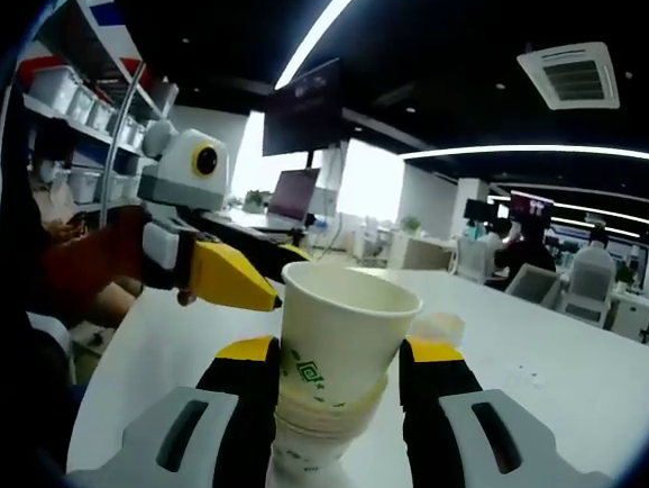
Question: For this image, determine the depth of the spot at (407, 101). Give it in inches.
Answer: 126.7 in

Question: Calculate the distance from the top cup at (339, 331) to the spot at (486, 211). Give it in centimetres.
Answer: 450.7 cm

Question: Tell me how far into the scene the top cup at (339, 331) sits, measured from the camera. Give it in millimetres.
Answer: 90 mm

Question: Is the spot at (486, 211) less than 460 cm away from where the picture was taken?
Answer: yes

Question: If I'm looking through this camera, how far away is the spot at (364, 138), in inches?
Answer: 210.2 in

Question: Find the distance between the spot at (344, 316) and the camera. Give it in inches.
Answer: 3.5 in

